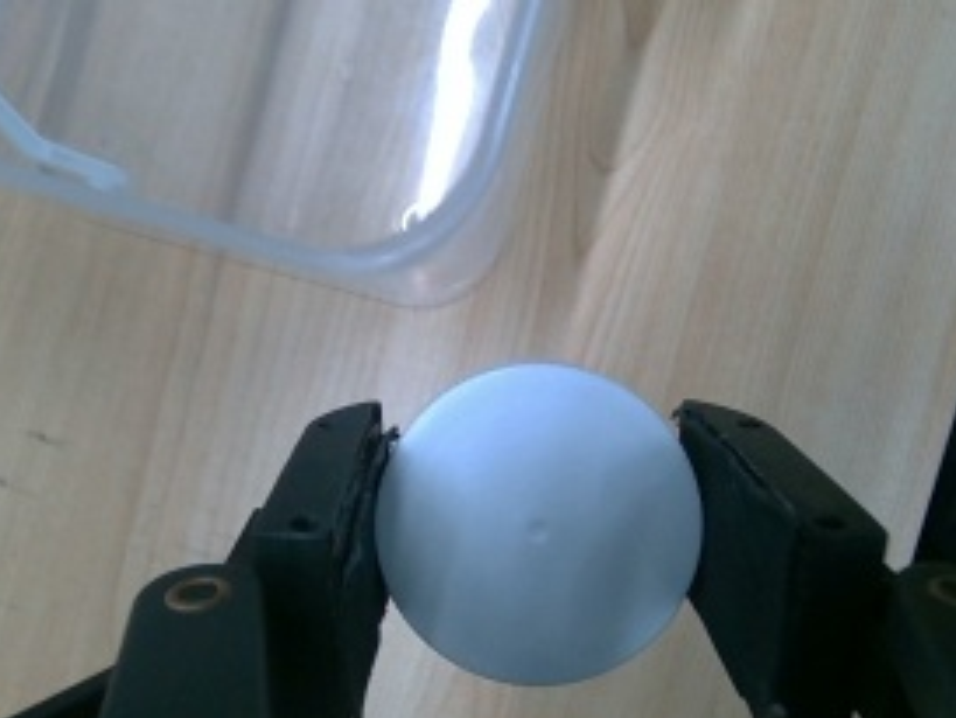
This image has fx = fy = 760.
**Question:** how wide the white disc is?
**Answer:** approx. 3.7 centimetres

